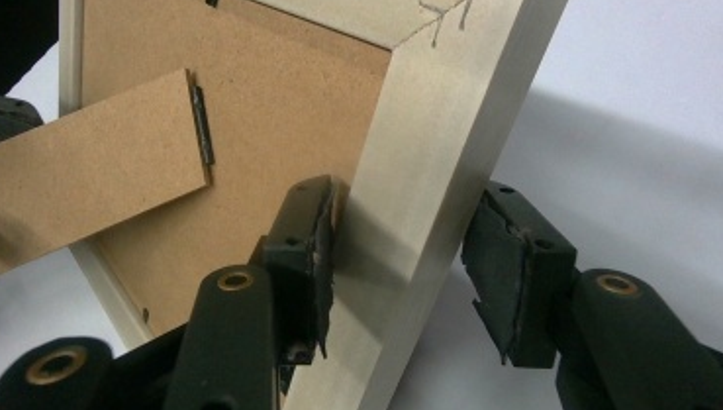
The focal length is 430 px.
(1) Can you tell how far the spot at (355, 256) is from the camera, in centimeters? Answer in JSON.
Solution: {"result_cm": 9.7}
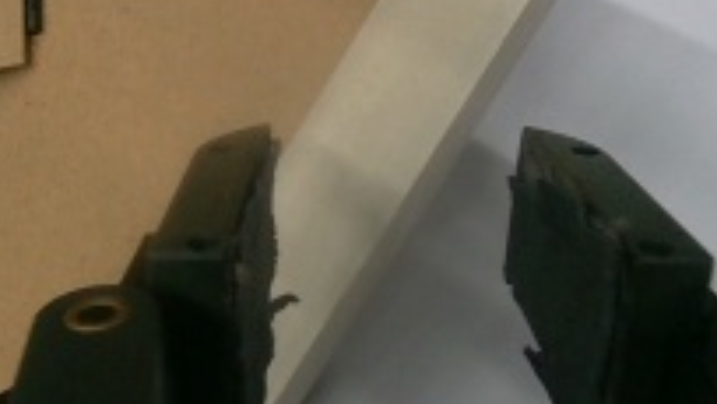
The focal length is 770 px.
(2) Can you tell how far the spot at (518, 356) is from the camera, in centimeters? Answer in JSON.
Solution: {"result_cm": 17.6}
